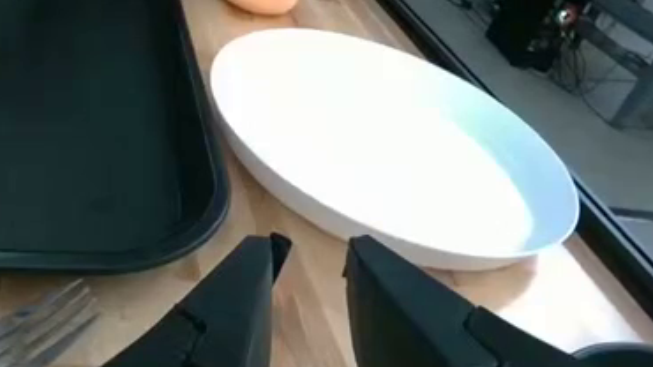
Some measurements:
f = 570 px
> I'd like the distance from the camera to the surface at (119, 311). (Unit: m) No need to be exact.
Seen from the camera, the surface at (119, 311) lies at a depth of 0.24 m.
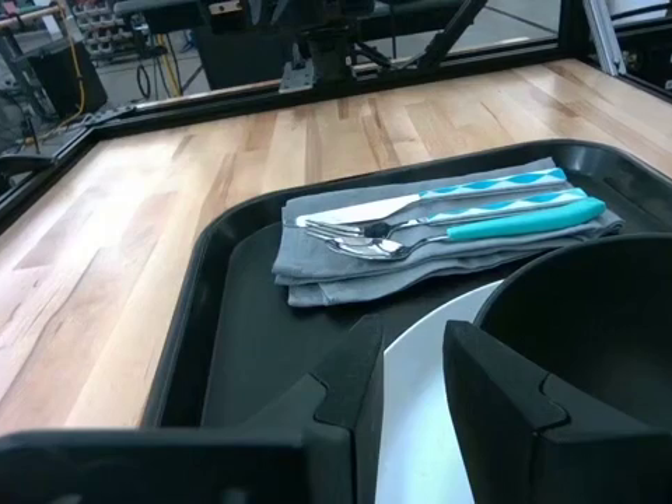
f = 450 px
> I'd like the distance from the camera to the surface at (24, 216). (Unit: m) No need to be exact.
Seen from the camera, the surface at (24, 216) lies at a depth of 0.54 m.
